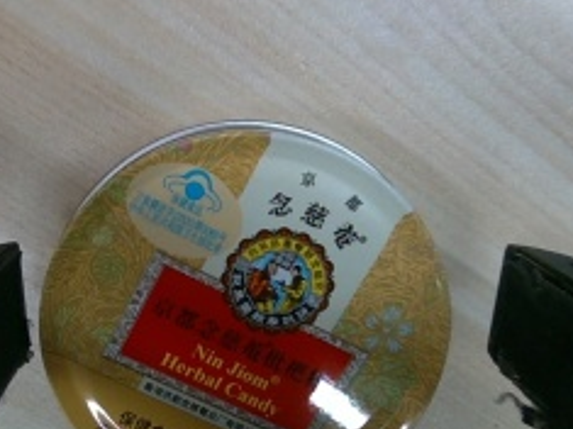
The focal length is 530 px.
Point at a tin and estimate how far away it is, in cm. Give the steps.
Location: (242, 313)
Opposite edges: (70, 229), (425, 407)
Apparent size = sqrt((425 - 70)**2 + (407 - 229)**2) = 397 px
True size ~ 6.9 cm
Distance from the camera = focal length * true size / apparent size = 530 * 6.9 / 397 = 9.2 cm
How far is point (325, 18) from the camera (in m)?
0.100
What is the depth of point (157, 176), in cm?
8.4
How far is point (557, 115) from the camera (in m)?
0.104
